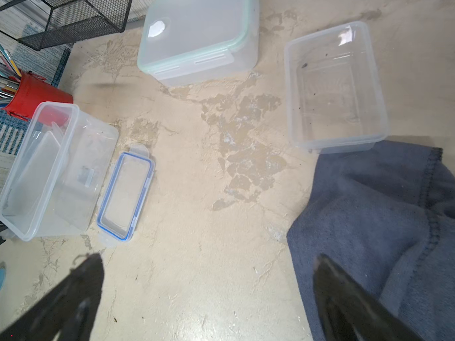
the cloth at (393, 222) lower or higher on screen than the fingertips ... higher
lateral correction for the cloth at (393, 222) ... right
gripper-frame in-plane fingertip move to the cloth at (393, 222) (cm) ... 13.7 to the right, 3.6 down
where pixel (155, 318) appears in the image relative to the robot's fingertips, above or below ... below
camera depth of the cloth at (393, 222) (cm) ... 16.7
